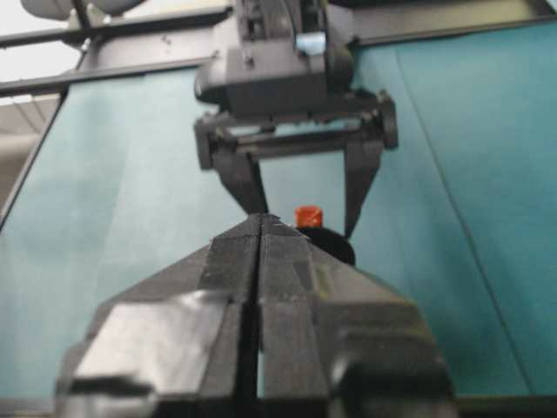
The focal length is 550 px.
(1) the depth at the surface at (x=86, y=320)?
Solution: ~0.469 meters.
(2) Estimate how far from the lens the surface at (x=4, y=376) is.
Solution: ~0.433 meters.
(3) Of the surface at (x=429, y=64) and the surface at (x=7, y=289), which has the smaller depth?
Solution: The surface at (x=7, y=289).
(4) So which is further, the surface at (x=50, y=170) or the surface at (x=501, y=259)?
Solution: The surface at (x=50, y=170).
